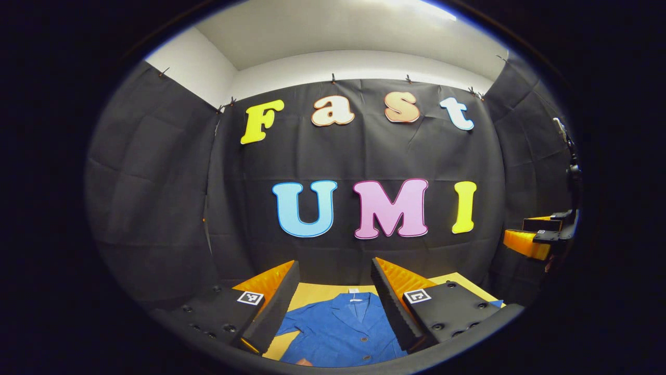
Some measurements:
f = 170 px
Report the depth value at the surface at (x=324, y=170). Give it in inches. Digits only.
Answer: 32.5
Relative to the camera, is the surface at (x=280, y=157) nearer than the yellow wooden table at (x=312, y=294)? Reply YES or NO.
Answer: NO.
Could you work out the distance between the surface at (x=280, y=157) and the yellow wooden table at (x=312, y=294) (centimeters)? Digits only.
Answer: 82.5
